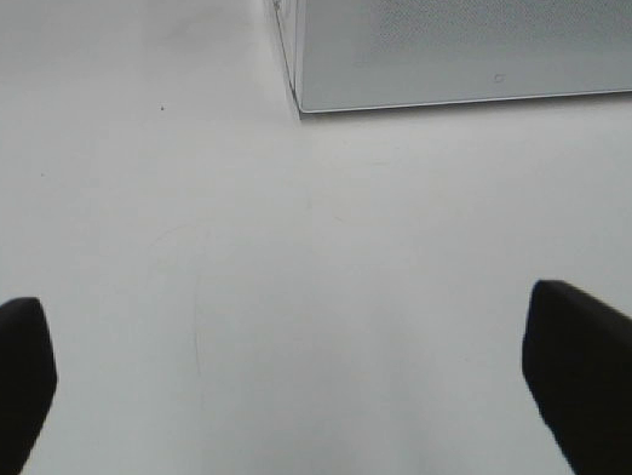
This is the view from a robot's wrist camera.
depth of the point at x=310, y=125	0.537 meters.
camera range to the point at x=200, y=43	0.607 meters.
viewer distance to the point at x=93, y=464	0.345 meters.
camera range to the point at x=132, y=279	0.425 meters.
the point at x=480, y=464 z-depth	0.359 meters.
